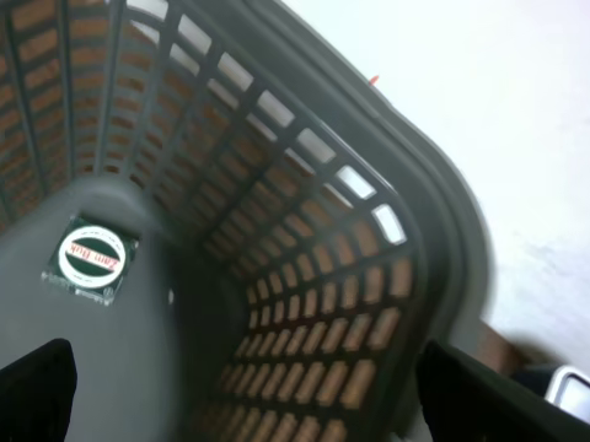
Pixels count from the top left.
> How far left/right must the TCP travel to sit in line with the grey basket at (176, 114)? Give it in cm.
Left: 5.2cm
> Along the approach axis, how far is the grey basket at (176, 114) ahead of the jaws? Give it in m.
0.243m
